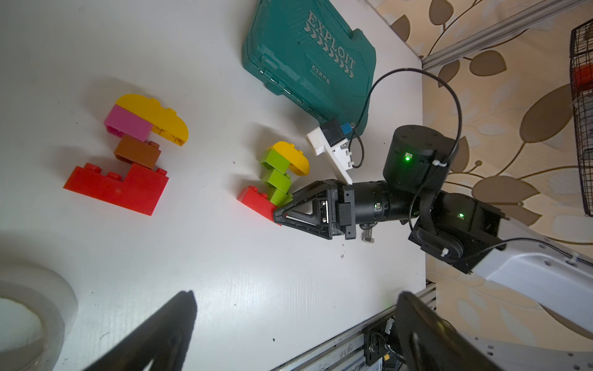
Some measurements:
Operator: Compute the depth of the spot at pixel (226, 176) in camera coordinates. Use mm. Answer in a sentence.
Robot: The spot at pixel (226, 176) has a depth from the camera of 273 millimetres.
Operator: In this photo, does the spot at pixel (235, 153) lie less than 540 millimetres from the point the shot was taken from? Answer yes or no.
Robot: Yes.
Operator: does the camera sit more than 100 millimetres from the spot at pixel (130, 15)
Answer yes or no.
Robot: Yes.
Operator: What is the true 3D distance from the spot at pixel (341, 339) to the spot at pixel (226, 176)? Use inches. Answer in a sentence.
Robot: The real-world distance between the spot at pixel (341, 339) and the spot at pixel (226, 176) is approximately 14.0 inches.
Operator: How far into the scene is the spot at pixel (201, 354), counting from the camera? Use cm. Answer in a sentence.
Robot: The camera sees the spot at pixel (201, 354) at a depth of 24.5 centimetres.
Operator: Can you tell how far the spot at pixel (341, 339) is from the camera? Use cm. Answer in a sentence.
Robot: Looking through the camera, the spot at pixel (341, 339) is about 39.2 centimetres away.
